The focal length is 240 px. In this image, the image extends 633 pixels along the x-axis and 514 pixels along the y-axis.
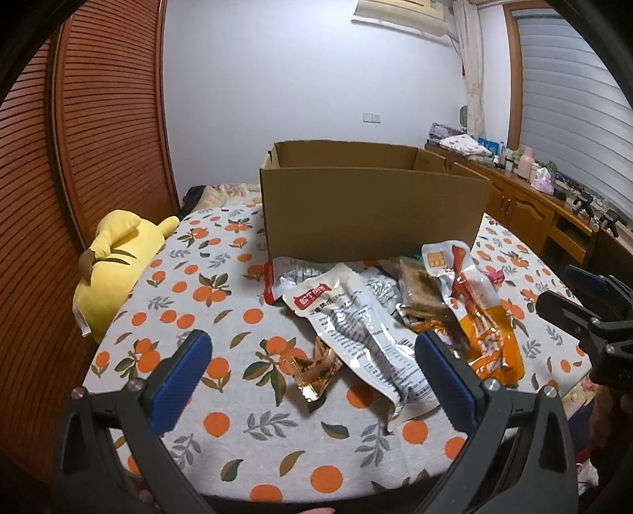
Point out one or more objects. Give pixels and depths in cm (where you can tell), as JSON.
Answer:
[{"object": "slatted wooden wardrobe", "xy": [99, 138]}, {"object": "yellow plush toy", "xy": [118, 257], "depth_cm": 42.4}, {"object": "orange-print cloth", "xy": [221, 316], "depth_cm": 23.4}, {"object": "small copper-foil snack", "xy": [317, 368], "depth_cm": 15.9}, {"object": "open cardboard box", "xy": [372, 213], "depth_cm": 27.3}, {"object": "long silver-white pouch", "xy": [359, 332], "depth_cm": 19.3}]

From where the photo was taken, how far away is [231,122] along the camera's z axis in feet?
5.840

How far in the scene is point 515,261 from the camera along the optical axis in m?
0.315

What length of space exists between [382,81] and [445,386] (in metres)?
2.415

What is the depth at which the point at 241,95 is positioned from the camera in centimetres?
164.9

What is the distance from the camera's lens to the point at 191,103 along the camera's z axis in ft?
5.232

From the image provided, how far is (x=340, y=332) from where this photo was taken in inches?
8.02

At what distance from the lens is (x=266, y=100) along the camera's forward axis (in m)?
1.713

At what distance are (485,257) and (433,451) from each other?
0.317 metres

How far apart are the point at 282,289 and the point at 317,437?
15.1 cm

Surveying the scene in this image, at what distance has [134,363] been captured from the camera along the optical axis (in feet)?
0.565

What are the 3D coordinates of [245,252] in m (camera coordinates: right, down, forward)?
(-0.096, -0.014, 0.332)

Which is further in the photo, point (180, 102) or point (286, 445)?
point (180, 102)

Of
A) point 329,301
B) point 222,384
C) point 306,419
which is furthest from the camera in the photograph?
point 329,301

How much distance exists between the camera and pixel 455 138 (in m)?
1.658

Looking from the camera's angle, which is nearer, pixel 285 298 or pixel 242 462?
pixel 242 462

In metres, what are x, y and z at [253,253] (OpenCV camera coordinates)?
(-0.085, -0.013, 0.332)

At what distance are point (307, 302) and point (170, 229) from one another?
2.234ft
